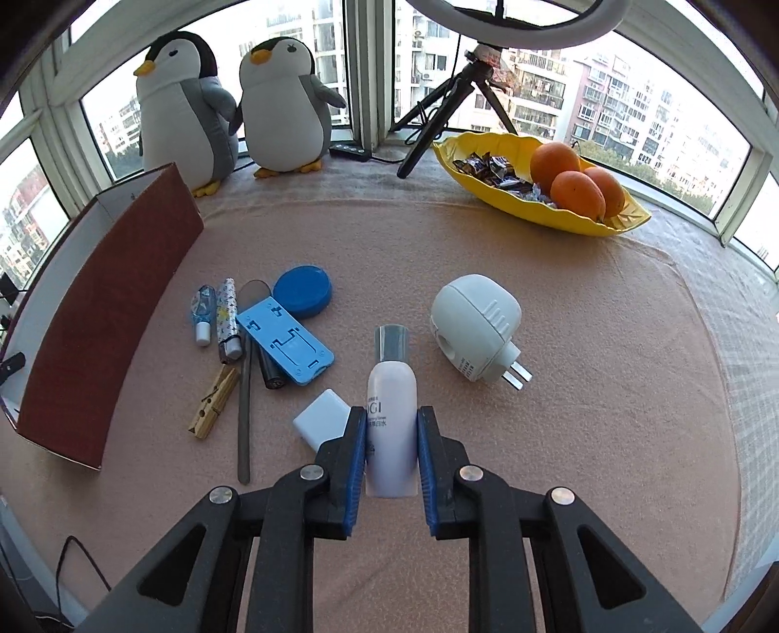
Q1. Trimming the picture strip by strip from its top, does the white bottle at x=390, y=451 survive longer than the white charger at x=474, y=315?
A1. yes

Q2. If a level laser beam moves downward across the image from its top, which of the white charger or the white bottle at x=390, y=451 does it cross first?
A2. the white charger

